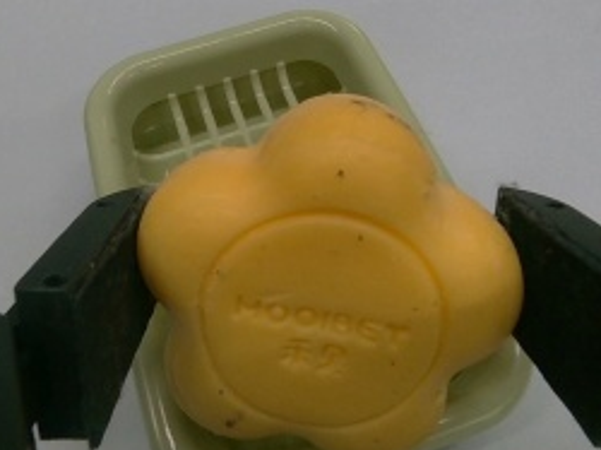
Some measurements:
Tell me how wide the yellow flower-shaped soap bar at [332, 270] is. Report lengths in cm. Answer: It's about 5.3cm across.
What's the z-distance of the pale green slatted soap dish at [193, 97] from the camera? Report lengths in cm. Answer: About 16.0cm.
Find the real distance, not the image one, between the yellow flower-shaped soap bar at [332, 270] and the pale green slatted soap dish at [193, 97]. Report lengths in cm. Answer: That's roughly 10.1cm.
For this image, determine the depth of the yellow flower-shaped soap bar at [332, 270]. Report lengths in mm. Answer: It's 73mm away.
